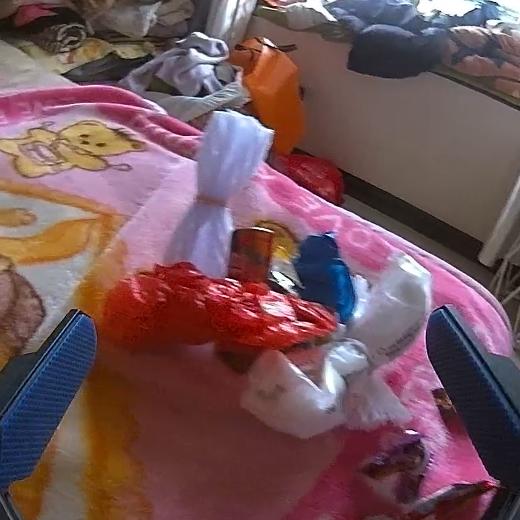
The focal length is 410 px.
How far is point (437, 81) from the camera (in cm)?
139.8
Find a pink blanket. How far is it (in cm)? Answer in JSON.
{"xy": [155, 465], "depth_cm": 18.7}
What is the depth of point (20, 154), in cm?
47.4
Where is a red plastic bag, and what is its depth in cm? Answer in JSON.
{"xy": [169, 304], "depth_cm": 23.7}
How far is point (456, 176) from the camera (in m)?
1.46
